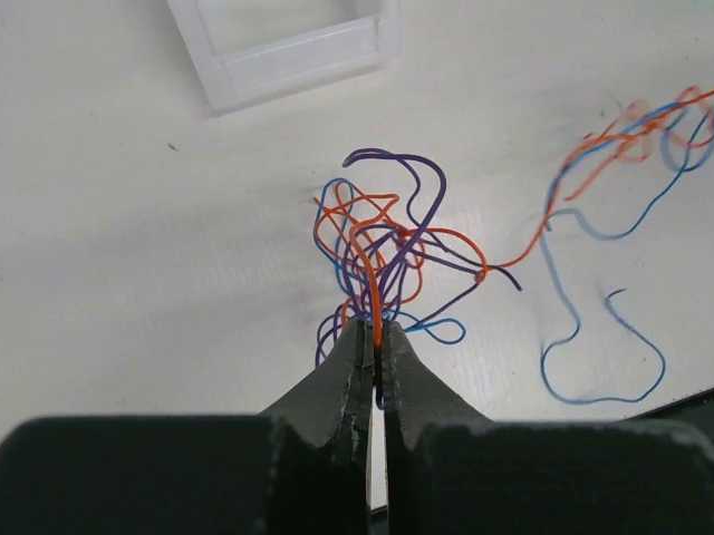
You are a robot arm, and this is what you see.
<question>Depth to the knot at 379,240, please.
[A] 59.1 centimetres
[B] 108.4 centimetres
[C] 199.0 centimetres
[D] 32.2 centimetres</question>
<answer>D</answer>
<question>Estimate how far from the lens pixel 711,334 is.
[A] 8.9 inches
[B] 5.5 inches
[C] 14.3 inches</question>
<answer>C</answer>
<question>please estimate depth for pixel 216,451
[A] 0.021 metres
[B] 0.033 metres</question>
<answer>B</answer>
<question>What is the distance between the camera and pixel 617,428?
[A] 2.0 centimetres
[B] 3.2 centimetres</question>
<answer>B</answer>
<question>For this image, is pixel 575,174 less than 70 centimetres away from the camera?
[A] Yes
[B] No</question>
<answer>A</answer>
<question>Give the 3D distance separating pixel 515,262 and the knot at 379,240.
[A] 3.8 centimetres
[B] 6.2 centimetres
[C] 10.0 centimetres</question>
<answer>C</answer>
